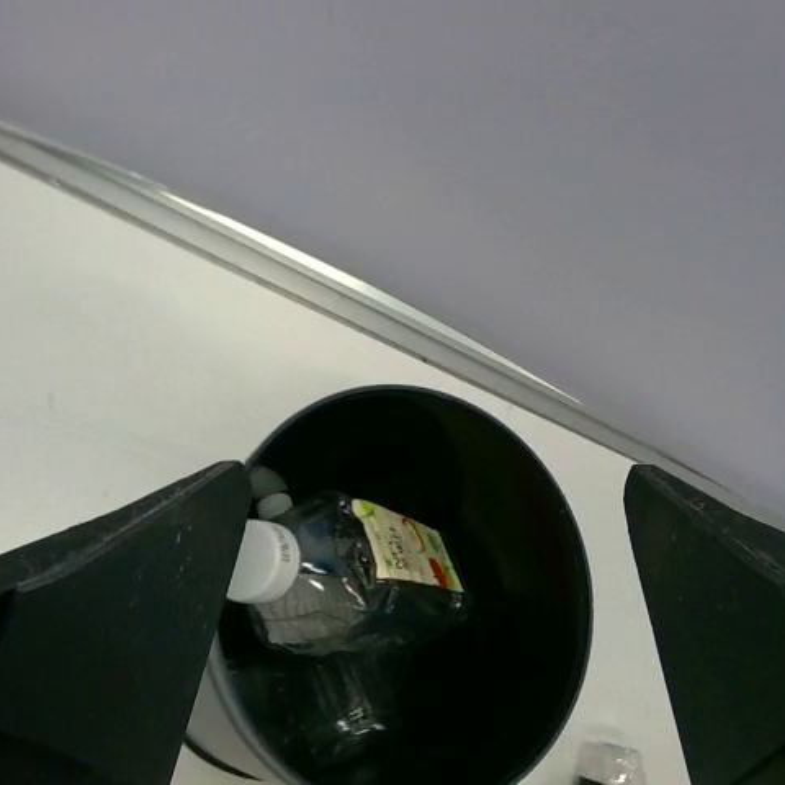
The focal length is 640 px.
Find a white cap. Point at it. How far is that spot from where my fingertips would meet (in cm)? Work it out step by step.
Where the fingertips would meet: pixel (436, 475), depth ≈ 14.9 cm
White cap: pixel (269, 551), depth ≈ 30.0 cm
Ahead = object depth − fingertip depth = 30.0 − 14.9 = 15.1 cm
Right of the fingertips ≈ -8.5 cm
Down from the fingertips ≈ 5.3 cm
Straight-line distance = √(ahead² + right² + down²) = √(15.1² + (-8.5)² + 5.3²) = 18.1 cm
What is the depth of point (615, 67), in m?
0.419
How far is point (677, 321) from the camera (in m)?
0.618
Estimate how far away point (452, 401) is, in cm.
37.8
